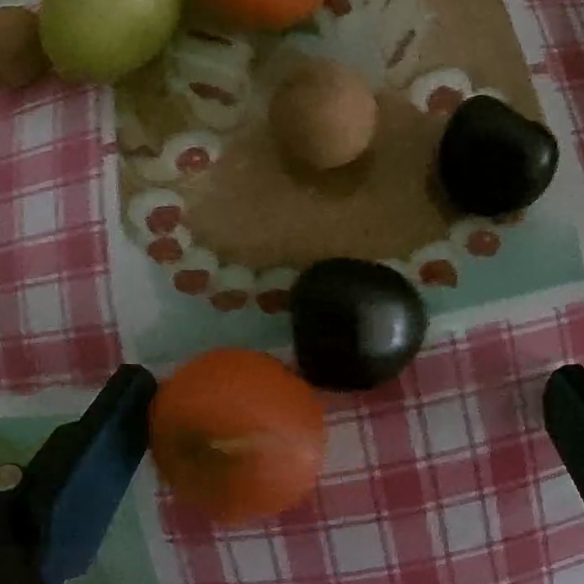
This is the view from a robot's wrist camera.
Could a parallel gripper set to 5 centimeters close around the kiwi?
yes
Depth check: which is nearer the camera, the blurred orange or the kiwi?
the blurred orange
